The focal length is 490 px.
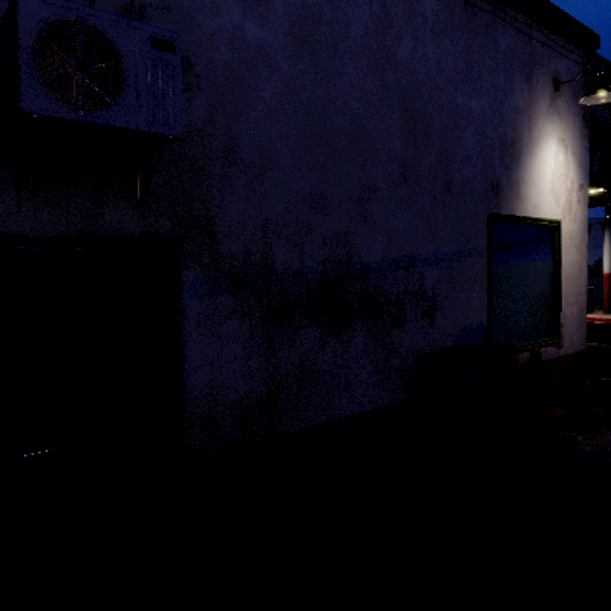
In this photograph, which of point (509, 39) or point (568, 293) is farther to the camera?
point (568, 293)

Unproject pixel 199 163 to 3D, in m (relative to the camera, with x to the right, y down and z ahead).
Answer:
(-0.68, -0.91, 3.04)

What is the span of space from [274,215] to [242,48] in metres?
1.13

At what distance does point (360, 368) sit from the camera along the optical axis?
4.14m

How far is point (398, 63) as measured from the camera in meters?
4.25

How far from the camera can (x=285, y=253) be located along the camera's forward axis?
3.54 meters

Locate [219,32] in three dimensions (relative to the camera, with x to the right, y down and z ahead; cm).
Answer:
(-56, -177, 307)

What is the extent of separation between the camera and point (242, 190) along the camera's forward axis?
10.7ft

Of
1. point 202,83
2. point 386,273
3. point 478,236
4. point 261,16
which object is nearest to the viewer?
point 202,83

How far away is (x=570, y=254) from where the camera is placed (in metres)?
6.71

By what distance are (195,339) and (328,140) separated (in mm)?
1855

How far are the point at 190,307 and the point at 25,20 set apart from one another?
67.2 inches

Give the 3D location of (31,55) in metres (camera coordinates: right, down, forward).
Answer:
(-1.19, -1.09, 2.01)

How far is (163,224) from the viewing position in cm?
290

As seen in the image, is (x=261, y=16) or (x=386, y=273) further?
(x=386, y=273)

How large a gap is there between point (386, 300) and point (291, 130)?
65.6 inches

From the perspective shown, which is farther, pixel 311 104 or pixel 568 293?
pixel 568 293

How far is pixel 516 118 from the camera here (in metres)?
5.62

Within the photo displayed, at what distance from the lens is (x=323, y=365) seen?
12.7 ft

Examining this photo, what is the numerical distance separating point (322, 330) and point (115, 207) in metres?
1.81

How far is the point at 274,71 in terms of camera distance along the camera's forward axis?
11.1 feet

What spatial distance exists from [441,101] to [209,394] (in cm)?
350

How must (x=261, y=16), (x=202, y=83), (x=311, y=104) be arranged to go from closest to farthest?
(x=202, y=83) < (x=261, y=16) < (x=311, y=104)
